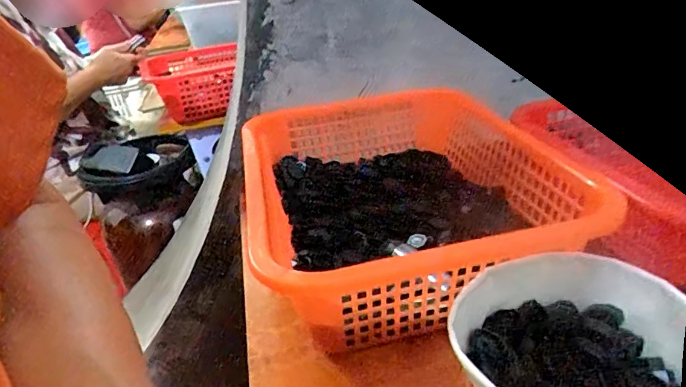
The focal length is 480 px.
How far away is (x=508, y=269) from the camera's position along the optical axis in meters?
0.30

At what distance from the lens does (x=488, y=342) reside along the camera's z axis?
0.945ft

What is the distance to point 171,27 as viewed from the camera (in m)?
1.94

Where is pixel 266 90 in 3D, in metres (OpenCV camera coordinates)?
(-0.093, -0.125, 0.577)

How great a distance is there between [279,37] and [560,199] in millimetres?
402

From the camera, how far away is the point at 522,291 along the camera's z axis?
12.02 inches

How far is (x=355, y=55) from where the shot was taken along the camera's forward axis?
1.531ft

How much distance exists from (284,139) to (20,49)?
0.32 m

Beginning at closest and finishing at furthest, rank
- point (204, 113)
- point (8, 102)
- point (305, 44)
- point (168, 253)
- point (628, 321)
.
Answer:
point (8, 102)
point (628, 321)
point (305, 44)
point (204, 113)
point (168, 253)

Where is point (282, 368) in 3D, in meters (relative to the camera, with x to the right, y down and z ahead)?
(-0.042, 0.122, 0.332)

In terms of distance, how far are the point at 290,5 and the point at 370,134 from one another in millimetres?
169

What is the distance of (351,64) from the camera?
0.50 meters

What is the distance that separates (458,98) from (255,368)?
368mm

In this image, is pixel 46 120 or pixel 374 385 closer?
pixel 46 120

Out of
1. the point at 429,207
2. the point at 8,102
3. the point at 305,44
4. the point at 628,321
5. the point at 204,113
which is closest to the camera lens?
the point at 8,102

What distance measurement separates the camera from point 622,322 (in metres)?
0.29

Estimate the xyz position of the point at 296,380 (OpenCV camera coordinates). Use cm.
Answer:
(-3.1, 12.6, 32.2)

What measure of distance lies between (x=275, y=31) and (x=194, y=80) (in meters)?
0.27

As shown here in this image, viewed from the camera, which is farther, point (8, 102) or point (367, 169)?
point (367, 169)

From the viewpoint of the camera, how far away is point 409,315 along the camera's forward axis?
0.32 m

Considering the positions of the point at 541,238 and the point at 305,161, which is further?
the point at 305,161

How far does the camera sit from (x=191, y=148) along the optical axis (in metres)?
0.93

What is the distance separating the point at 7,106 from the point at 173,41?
178.7cm
